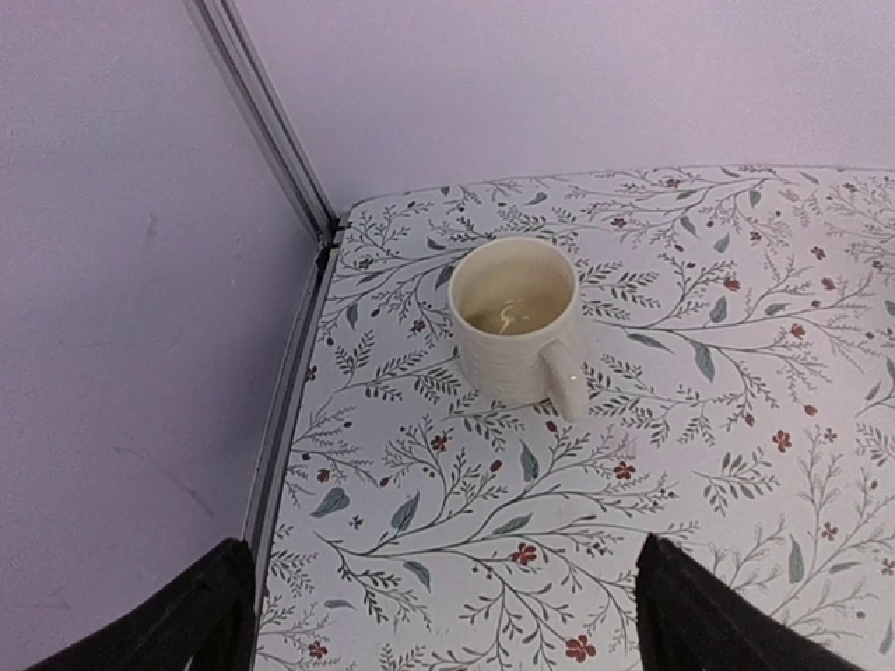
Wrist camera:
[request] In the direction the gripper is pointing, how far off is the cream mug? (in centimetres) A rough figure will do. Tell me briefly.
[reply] 29cm.
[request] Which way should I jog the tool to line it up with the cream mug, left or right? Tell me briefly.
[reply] Right for the cream mug.
